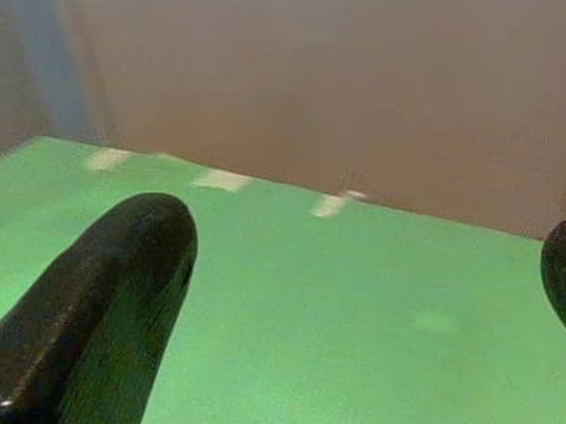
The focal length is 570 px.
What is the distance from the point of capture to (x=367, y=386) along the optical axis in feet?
1.021

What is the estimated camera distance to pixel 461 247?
402mm

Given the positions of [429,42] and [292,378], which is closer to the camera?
[292,378]

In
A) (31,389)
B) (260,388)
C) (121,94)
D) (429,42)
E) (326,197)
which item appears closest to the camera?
(31,389)

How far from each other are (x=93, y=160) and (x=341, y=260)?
272mm

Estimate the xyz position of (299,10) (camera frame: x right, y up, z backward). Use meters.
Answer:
(0.026, 0.311, -0.867)

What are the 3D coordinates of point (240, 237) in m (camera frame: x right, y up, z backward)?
(-0.031, -0.019, -0.429)

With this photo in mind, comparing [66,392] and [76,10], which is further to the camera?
[76,10]

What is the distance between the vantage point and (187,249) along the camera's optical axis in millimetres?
99

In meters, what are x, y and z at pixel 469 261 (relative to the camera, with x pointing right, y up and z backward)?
(0.130, -0.035, -0.390)

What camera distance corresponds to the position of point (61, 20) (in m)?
0.987

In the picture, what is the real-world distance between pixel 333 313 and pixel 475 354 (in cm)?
8.8

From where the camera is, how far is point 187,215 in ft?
0.327

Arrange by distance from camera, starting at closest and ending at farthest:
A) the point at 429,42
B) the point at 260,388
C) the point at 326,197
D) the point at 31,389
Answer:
1. the point at 31,389
2. the point at 260,388
3. the point at 326,197
4. the point at 429,42

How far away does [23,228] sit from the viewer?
18.19 inches

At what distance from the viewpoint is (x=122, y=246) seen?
7.9 centimetres

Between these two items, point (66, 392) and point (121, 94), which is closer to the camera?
point (66, 392)

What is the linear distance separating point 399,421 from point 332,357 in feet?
0.179

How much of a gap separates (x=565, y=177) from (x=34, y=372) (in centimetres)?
96.7

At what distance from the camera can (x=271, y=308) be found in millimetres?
366

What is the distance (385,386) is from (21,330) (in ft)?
0.893

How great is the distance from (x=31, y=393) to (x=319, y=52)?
88.1 centimetres

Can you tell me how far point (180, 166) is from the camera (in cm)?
52.7
